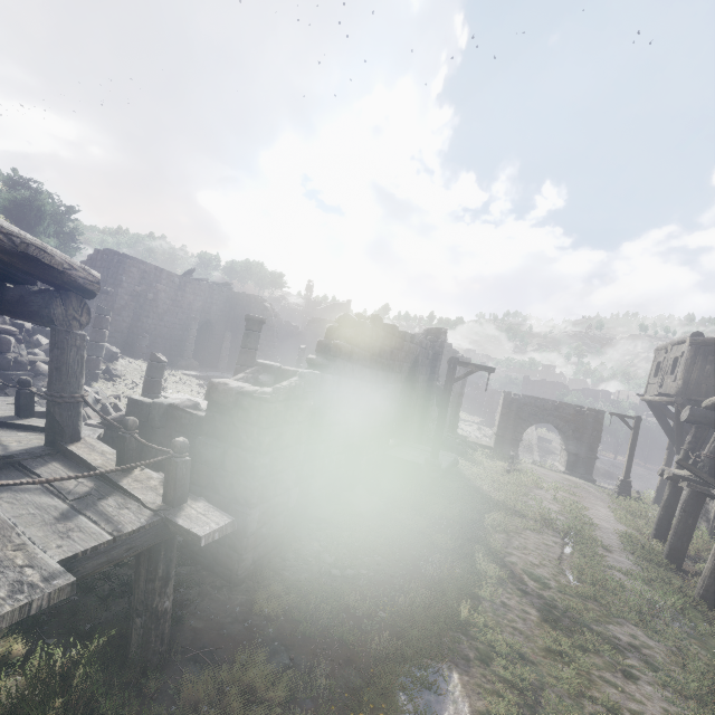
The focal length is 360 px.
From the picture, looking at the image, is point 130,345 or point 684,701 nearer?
point 684,701

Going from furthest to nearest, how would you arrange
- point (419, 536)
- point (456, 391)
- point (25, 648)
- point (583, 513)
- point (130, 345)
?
1. point (456, 391)
2. point (130, 345)
3. point (583, 513)
4. point (419, 536)
5. point (25, 648)

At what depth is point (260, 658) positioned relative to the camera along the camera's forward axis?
4625 millimetres

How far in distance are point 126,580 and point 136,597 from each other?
1640 mm

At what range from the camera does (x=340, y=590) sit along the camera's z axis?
6.29m

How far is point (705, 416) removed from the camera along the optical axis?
11945mm

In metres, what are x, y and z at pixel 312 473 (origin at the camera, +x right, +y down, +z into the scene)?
(-1.06, 2.72, 8.41)

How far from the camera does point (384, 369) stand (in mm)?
11836

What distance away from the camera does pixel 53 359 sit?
5.07 m

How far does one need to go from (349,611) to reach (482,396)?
69.6 m

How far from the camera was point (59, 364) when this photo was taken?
5082 mm

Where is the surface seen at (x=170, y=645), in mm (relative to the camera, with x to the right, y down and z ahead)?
(-2384, 3665, 4555)

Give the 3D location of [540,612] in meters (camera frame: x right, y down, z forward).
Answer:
(3.35, 4.68, 6.55)

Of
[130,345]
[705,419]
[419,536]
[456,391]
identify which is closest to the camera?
[419,536]

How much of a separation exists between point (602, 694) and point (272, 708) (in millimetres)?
4555

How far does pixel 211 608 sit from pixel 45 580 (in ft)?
10.1

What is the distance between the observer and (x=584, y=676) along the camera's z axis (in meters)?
5.26

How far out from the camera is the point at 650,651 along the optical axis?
610 centimetres

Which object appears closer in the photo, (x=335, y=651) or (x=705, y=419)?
(x=335, y=651)

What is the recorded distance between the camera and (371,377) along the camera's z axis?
35.9 ft

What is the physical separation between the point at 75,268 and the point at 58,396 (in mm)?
1821

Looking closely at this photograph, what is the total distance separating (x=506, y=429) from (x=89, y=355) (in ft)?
95.0

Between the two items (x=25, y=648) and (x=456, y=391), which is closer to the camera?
(x=25, y=648)
